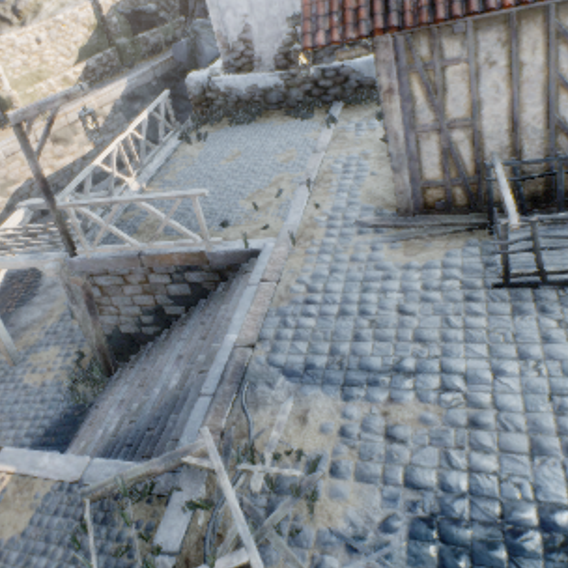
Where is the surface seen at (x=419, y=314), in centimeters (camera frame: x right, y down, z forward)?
(158, 34, 791)

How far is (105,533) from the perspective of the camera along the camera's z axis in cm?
603

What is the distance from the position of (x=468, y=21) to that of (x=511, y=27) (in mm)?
499

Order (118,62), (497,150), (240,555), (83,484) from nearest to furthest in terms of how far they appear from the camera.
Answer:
(240,555)
(83,484)
(497,150)
(118,62)

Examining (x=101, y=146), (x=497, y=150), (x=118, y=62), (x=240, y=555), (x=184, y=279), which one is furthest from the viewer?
(x=118, y=62)

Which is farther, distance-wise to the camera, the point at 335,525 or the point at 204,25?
the point at 204,25

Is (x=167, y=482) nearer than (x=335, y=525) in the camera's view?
No

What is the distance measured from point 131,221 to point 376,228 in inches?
197

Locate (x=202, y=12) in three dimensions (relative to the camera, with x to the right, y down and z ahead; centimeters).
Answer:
(-336, -1102, 2319)

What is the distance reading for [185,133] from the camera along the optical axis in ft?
50.0

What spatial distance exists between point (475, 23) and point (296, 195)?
4.24 meters

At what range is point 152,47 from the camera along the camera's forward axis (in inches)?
1010

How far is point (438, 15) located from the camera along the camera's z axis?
7768mm

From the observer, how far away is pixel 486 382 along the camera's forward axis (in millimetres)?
6846

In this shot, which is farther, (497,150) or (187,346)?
(187,346)

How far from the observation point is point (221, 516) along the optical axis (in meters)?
5.97

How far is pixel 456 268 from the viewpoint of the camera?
28.0 feet

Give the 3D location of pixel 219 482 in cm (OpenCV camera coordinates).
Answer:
(-72, 201, 627)

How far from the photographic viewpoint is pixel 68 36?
23.3 m

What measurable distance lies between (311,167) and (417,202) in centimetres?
308

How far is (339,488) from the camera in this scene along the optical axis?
6.05 metres

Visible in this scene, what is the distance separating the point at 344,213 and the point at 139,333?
481 cm

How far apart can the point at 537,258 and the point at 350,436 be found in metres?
3.08
